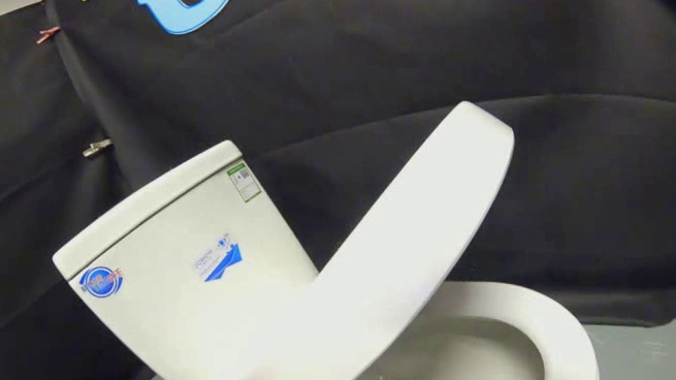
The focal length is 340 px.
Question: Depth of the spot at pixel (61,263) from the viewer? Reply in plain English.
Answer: The distance between the lens and the spot at pixel (61,263) is 12.2 in.

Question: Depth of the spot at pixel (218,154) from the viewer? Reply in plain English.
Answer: The distance between the lens and the spot at pixel (218,154) is 21.7 in.

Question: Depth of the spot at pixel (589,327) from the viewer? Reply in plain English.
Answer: The distance between the lens and the spot at pixel (589,327) is 21.3 in.

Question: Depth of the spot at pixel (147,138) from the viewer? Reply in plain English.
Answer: The distance between the lens and the spot at pixel (147,138) is 42.3 in.

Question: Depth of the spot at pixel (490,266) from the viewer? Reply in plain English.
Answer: The distance between the lens and the spot at pixel (490,266) is 27.8 in.

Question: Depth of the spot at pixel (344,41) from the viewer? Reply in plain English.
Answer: The distance between the lens and the spot at pixel (344,41) is 24.7 in.

